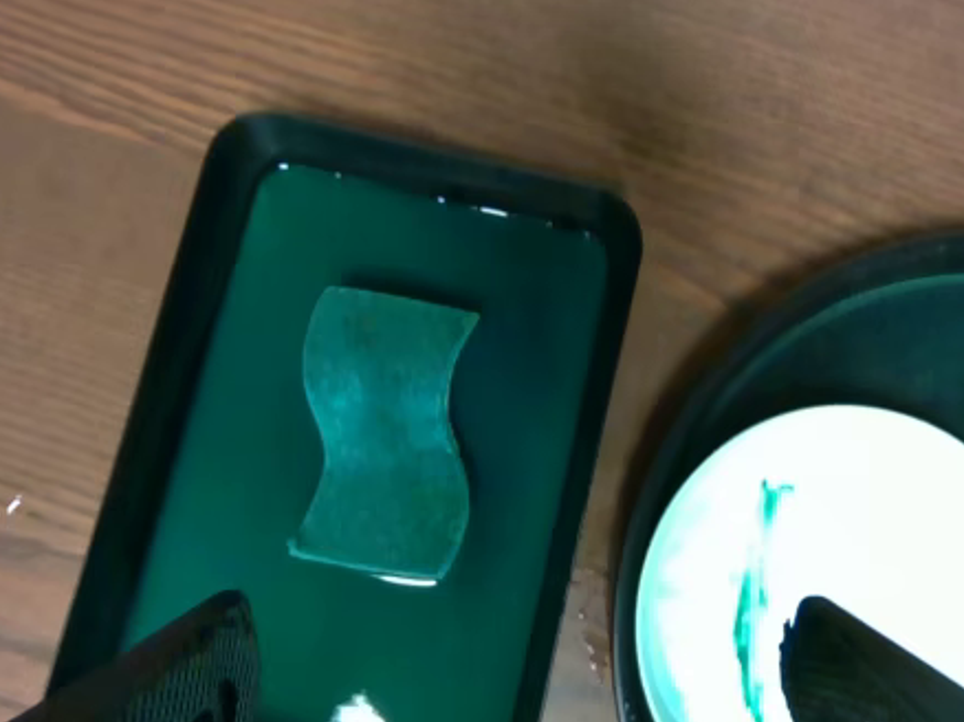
gripper has to go right for the sponge?
nope
Robot, how far forward along the tool axis is the sponge from your fingertips (metres)? Roughly is fine.
0.18 m
